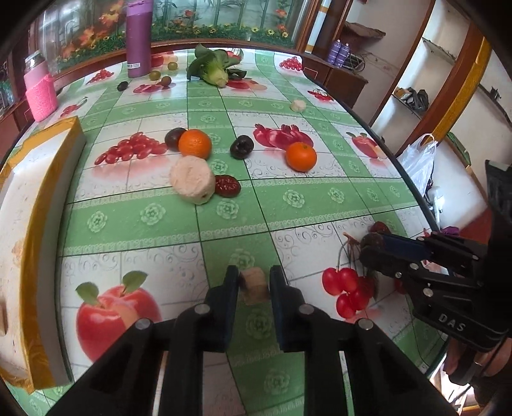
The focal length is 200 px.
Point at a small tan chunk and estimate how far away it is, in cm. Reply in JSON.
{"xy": [254, 286], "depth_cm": 11.5}
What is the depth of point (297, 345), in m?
0.06
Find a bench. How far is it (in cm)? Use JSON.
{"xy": [287, 198], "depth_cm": 19.1}
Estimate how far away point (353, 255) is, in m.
0.17
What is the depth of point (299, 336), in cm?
6.5
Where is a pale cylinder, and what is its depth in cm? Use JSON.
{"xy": [192, 180], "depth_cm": 14.0}
